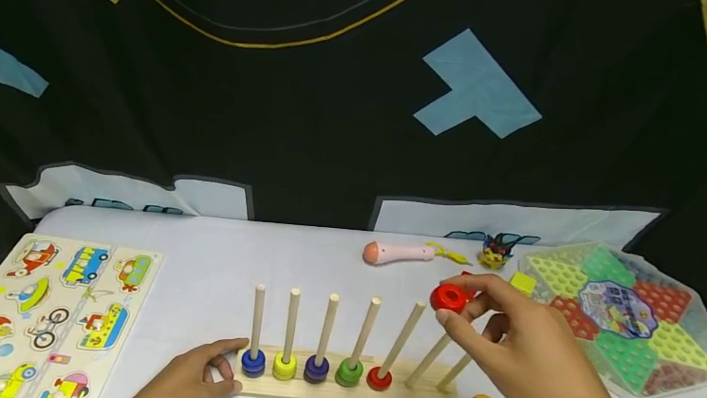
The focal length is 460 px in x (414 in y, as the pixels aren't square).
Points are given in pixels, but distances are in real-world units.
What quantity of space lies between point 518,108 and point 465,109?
0.057 m

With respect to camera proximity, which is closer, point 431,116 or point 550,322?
point 550,322

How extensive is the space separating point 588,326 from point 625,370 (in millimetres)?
70

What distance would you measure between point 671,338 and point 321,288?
18.88 inches

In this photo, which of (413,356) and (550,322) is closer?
(550,322)

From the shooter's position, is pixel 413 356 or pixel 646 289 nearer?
pixel 413 356

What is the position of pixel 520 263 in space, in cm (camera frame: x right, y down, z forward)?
(25.6, 11.4, 76.2)

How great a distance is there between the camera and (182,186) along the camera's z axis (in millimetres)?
700

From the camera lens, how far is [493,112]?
1.864 ft

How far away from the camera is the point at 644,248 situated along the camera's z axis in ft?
2.699

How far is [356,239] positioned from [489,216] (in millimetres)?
211

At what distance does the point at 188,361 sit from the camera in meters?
0.484

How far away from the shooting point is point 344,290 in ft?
2.312

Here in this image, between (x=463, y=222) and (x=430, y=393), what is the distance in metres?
0.315

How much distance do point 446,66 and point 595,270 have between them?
0.463 metres

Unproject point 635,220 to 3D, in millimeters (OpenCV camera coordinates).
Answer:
(428, 39, 784)

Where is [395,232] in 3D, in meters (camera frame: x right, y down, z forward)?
(0.068, 0.063, 0.791)

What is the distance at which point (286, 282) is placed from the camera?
0.683 metres

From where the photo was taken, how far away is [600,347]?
66.2 cm

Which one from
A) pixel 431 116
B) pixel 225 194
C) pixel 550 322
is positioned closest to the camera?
pixel 550 322

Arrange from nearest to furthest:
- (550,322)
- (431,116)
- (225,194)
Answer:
(550,322)
(431,116)
(225,194)

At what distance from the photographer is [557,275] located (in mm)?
747

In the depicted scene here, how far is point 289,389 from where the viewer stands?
540 millimetres
